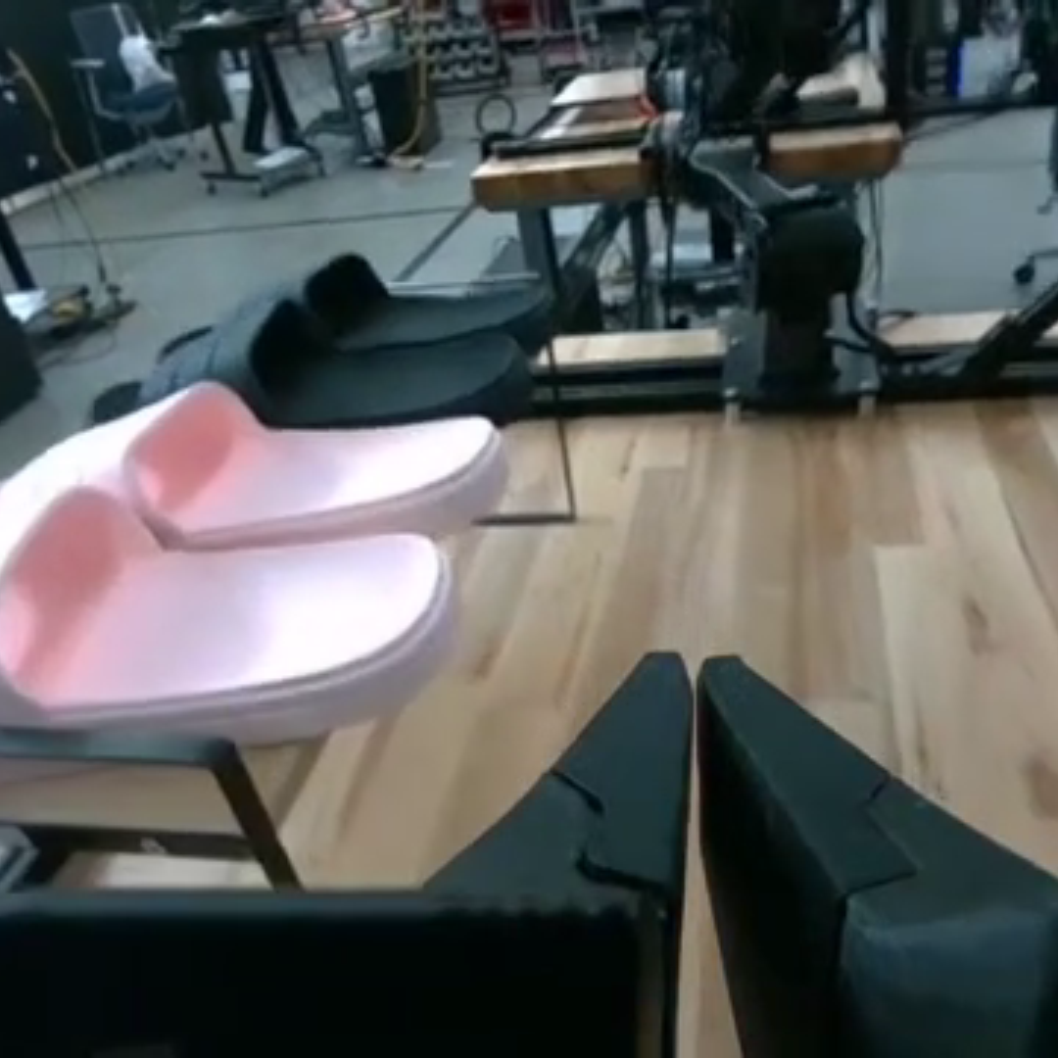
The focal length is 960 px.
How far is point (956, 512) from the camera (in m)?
0.643
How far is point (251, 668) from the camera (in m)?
0.304
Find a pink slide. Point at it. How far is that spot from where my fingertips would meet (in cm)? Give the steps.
Where the fingertips would meet: pixel (706, 703), depth: about 11.0 cm
Pink slide: pixel (230, 483), depth: about 40.9 cm
Ahead = object depth - fingertip depth = 40.9 - 11.0 = 29.9 cm
Right of the fingertips: about -17.7 cm
Down from the fingertips: about -4.2 cm
Straight-line distance = sqrt(ahead^2 + right^2 + down^2) = sqrt(29.9^2 + (-17.7)^2 + (-4.2)^2) = 35.0 cm
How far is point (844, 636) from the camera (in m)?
0.552
